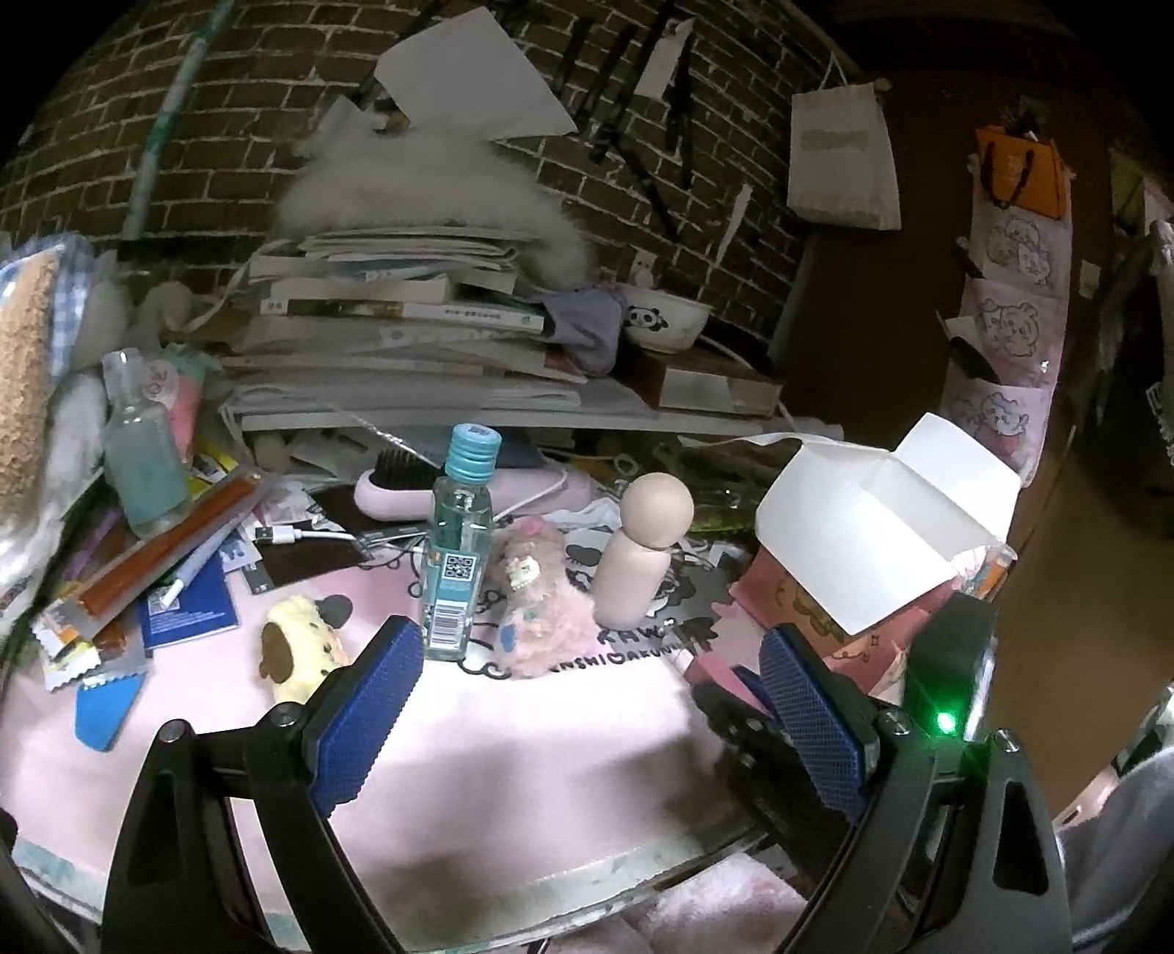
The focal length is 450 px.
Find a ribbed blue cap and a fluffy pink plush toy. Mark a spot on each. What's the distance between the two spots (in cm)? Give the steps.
Ribbed blue cap: at (475, 445), depth ≈ 17.5 cm
Fluffy pink plush toy: at (548, 627), depth ≈ 20.9 cm
Offset across the image ≈ 8.7 cm
Depth offset = 20.9 − 17.5 = 3.4 cm
Total distance = √(offset across the image² + depth offset²) = √(8.7² + 3.4²) = 9.3 cm
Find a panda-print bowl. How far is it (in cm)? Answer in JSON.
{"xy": [662, 323], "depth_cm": 43.1}
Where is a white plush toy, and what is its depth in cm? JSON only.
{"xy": [303, 650], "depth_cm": 15.2}
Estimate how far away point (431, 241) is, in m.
0.316
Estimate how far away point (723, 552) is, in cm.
41.3
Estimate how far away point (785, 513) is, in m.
0.280
